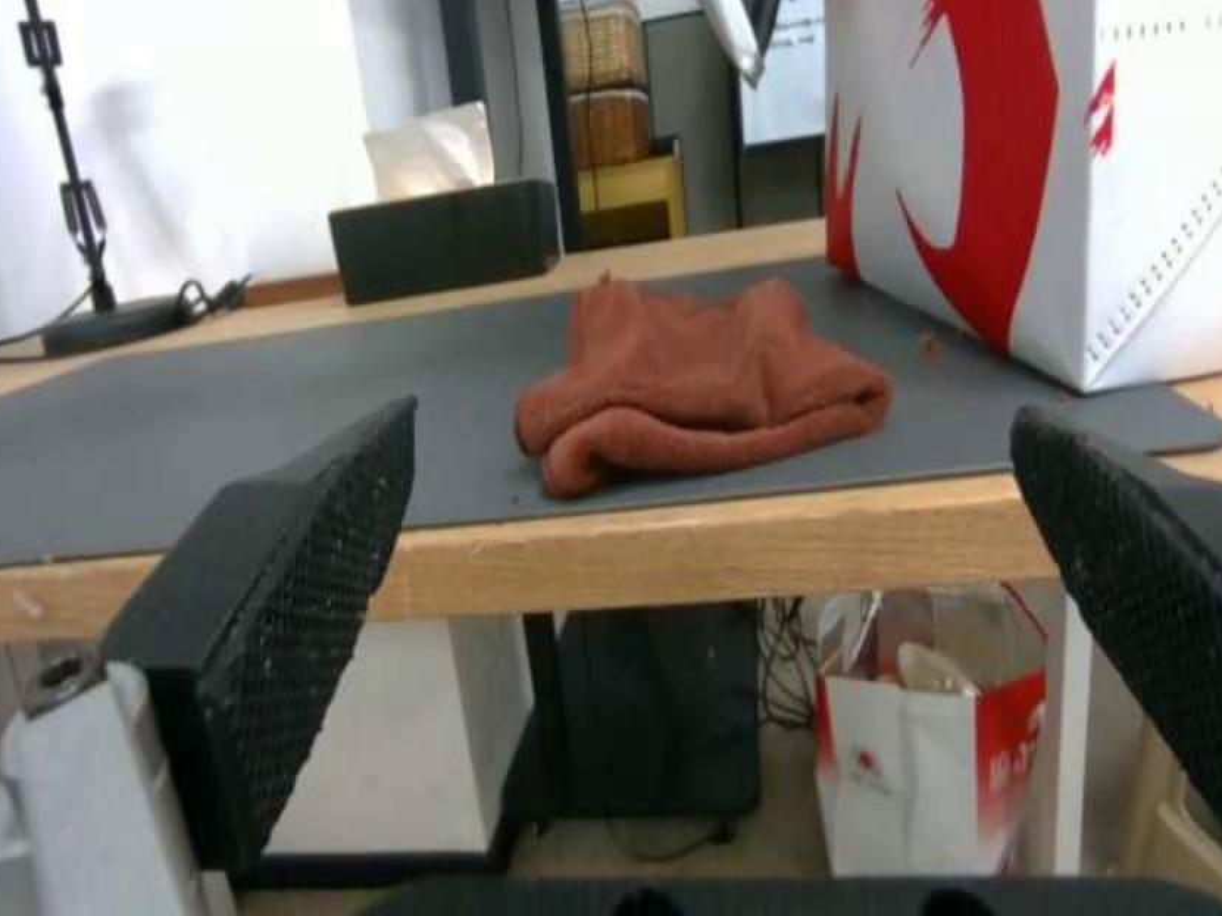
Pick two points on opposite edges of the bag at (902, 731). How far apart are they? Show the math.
Physical size ≈ 25.7 cm
Edges: (818, 731), (1038, 731)
Size in pixels = 1038 − 818 = 220 px
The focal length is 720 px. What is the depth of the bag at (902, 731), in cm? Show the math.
Depth = focal length × physical size / size in pixels = 720 × 25.7 / 220 = 84.1 cm
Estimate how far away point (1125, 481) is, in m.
0.093
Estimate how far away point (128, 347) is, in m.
0.740
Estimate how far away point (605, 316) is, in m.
0.306
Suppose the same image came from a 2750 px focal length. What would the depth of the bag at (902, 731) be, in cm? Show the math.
Depth = focal length × physical size / size in pixels = 2750 × 25.7 / 220 = 321.2 cm
